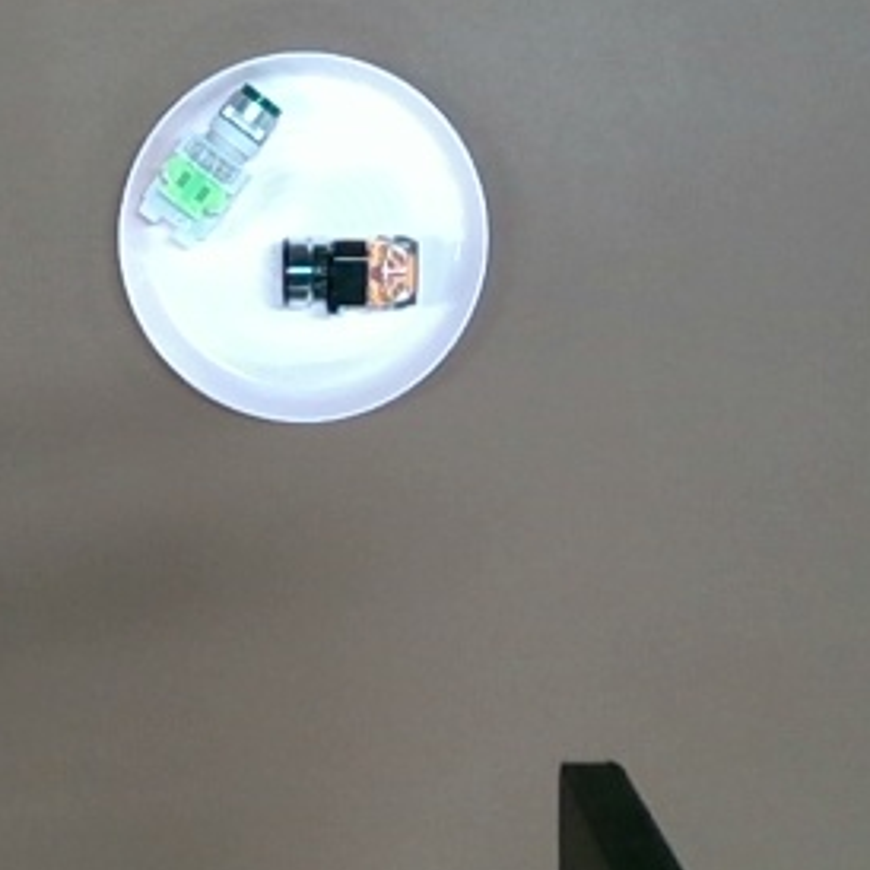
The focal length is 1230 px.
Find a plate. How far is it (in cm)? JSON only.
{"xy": [366, 163], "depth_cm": 62.5}
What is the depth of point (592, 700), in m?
0.654
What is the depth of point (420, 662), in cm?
65.5
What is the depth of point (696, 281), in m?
0.628
